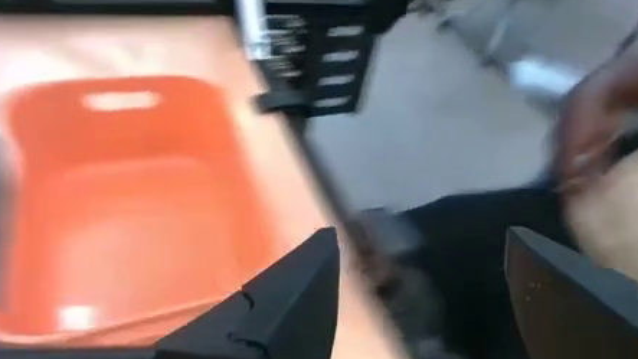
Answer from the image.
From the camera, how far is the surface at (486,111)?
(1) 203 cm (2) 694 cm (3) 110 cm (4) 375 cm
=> 1
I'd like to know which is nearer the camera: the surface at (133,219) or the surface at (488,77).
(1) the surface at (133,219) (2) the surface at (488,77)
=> 1
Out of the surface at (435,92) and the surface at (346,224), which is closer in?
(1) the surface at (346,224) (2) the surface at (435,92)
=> 1
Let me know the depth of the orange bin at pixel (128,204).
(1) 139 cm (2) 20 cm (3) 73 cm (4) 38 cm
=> 4
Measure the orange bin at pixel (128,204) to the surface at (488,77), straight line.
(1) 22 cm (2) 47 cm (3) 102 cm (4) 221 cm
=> 4
